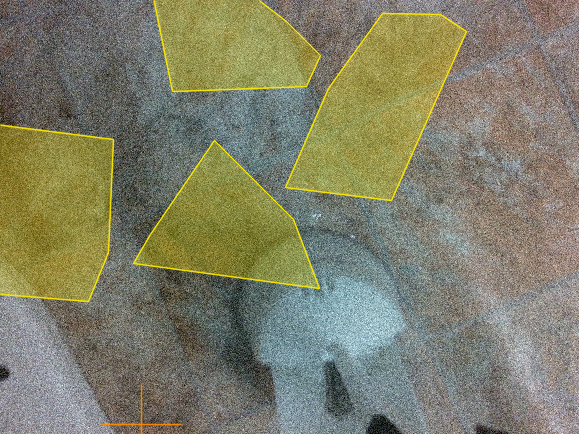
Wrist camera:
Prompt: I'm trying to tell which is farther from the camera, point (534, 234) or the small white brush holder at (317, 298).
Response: Farther: point (534, 234)

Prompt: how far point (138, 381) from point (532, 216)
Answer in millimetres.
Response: It comes to 365 mm.

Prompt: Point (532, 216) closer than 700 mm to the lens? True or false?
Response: True

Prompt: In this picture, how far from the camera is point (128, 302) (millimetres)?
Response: Roughly 475 mm.

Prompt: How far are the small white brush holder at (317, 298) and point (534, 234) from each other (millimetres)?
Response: approx 258 mm

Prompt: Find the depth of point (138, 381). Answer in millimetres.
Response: Roughly 474 mm from the viewpoint.

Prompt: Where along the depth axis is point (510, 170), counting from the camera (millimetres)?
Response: It's roughly 474 mm from the lens.

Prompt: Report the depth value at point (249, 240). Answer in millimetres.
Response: 475 mm or so.

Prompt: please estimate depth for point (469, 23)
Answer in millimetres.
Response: Looks like 475 mm.

